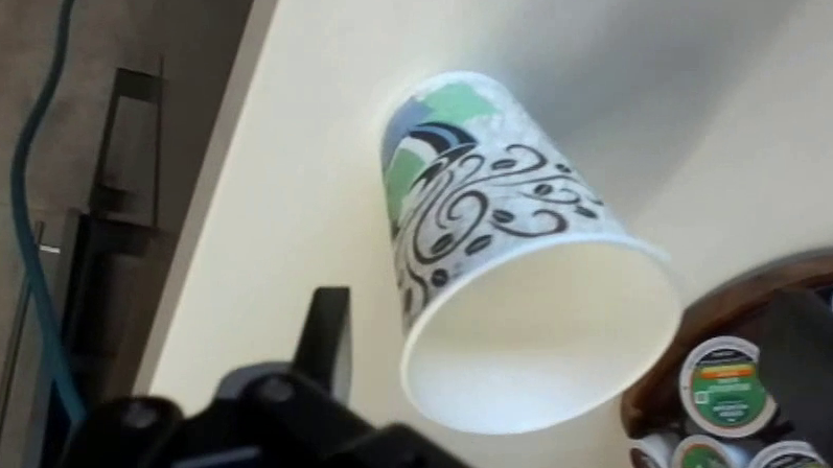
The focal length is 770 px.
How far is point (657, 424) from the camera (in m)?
0.419
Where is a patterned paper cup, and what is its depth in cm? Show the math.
Location: (541, 304)
Endpoints: (383, 166), (606, 399)
Span in pixels = √((606 - 383)² + (399 - 166)²) = 323 px
Physical span ≈ 11.1 cm
Depth = focal length · physical span / span in pixels = 770 · 11.1 / 323 = 26.5 cm
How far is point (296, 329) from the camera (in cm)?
36.6
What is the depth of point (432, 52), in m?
0.282
